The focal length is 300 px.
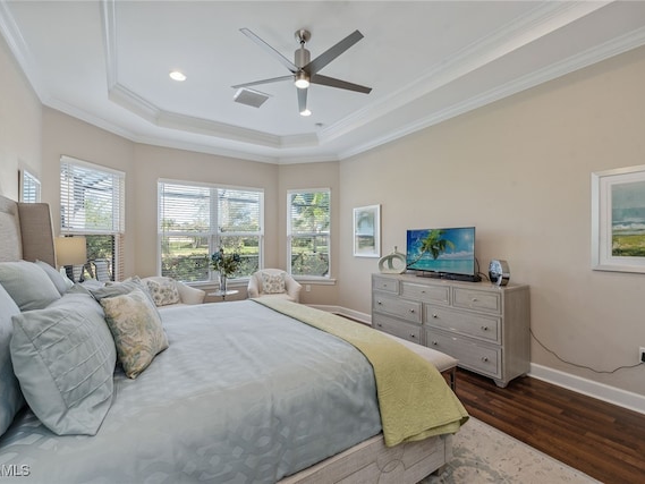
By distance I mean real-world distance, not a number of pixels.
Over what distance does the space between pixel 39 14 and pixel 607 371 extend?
4.95 m

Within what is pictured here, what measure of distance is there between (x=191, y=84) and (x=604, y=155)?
3.92m

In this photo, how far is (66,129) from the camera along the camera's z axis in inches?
130

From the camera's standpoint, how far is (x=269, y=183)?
5.42 meters

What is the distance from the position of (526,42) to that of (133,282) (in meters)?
3.41

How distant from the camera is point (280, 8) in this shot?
223cm

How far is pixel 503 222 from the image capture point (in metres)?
3.18

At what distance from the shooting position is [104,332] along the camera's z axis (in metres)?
1.27

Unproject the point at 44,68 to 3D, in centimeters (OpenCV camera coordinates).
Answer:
(-243, -151, 255)

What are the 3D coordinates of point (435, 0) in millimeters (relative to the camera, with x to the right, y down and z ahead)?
(807, -1729, 2184)

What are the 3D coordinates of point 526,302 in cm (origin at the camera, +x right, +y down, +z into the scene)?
(194, 58, 294)

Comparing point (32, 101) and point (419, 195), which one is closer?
point (32, 101)

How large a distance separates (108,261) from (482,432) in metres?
4.35

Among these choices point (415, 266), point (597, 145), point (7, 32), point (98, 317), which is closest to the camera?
point (98, 317)

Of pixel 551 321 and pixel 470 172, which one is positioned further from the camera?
pixel 470 172

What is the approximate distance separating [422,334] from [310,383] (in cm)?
240

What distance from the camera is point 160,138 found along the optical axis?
14.2 ft

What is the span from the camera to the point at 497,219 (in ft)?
10.6

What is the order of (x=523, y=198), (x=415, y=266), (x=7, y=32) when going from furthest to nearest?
(x=415, y=266) → (x=523, y=198) → (x=7, y=32)

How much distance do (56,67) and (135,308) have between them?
2542mm

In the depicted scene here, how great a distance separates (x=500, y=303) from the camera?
2711 mm

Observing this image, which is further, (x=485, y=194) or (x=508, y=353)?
(x=485, y=194)

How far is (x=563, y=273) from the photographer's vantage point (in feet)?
9.07
